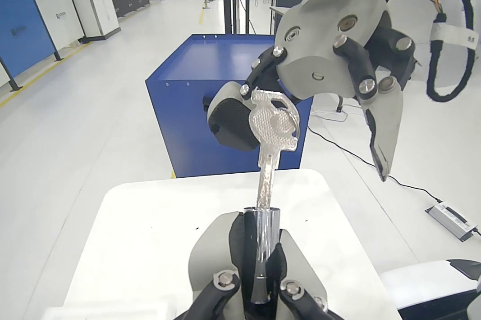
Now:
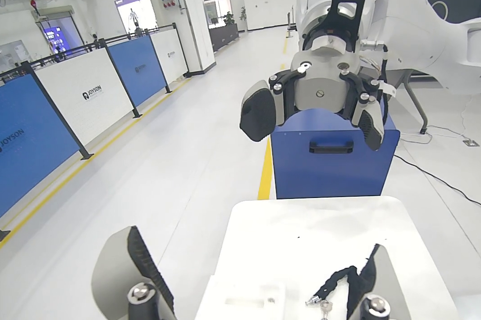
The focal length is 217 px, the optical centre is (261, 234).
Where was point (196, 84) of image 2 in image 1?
[95, 51]
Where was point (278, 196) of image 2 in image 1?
[177, 175]
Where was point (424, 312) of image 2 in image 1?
[356, 309]
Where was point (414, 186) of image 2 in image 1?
[335, 163]
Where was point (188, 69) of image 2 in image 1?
[84, 34]
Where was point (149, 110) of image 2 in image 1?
[32, 81]
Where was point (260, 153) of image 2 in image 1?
hidden
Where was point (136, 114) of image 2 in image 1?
[15, 87]
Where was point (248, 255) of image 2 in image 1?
[121, 261]
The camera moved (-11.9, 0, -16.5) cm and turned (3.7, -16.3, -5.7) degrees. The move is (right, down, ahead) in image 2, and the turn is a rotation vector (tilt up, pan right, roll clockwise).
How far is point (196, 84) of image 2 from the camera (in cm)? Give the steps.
Match in image 1: (95, 51)
Lens distortion: too large to triangulate
Depth by eye ≈ 472.9 cm
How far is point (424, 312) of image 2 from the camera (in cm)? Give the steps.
Match in image 1: (356, 309)
Lens distortion: too large to triangulate
Depth by eye ≈ 47.8 cm
